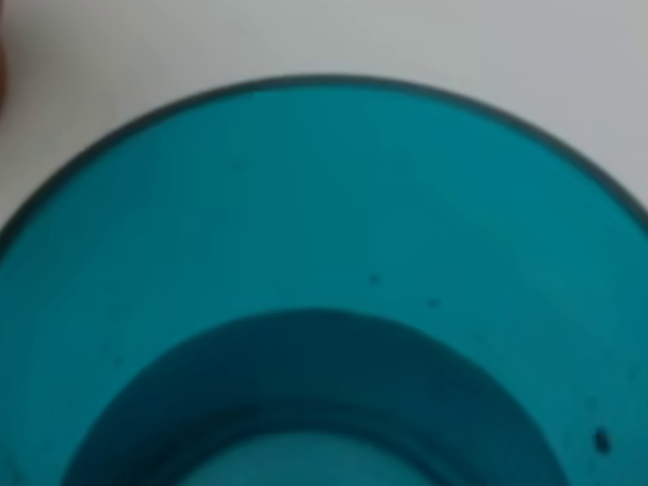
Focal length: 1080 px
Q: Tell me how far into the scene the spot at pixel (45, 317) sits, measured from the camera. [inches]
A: Maybe 4.4 in.
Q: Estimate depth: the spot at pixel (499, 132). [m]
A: 0.113 m, roughly.
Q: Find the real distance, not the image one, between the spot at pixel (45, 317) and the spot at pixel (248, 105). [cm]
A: Estimated: 3.0 cm.
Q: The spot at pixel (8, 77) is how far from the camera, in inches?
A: Its depth is about 9.3 in.
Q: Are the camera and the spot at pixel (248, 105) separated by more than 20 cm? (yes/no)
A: no
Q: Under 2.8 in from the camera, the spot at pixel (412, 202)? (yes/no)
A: no
